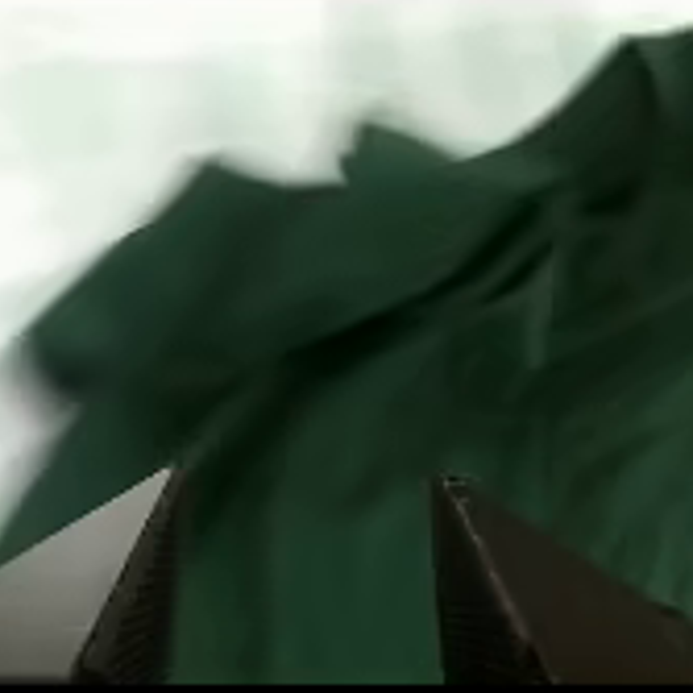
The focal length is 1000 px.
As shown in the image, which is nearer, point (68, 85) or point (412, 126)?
point (68, 85)

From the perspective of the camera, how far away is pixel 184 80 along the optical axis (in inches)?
16.09

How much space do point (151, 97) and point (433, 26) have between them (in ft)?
0.551

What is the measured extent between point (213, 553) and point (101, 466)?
5.7 cm

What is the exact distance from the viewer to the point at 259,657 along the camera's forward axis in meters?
0.391

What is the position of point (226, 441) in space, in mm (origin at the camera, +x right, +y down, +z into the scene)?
(-48, 38, 400)

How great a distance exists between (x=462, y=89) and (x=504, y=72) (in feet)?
0.110

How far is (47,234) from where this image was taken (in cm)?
36.7

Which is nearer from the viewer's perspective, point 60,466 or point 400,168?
point 60,466

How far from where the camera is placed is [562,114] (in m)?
0.544

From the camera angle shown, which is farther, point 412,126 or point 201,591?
point 412,126

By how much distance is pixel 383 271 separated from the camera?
0.449m

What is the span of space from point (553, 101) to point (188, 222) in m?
0.242

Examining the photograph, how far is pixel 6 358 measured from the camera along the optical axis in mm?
353

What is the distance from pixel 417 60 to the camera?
0.489m

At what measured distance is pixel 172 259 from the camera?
39.3 centimetres

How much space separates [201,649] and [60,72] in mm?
227

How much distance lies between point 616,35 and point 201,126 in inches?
11.53

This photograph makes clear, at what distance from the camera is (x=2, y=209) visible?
358 millimetres

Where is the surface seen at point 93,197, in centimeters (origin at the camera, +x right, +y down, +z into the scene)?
(-9.7, -5.7, 38.0)

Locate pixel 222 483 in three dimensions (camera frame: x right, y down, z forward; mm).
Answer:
(-49, 55, 395)
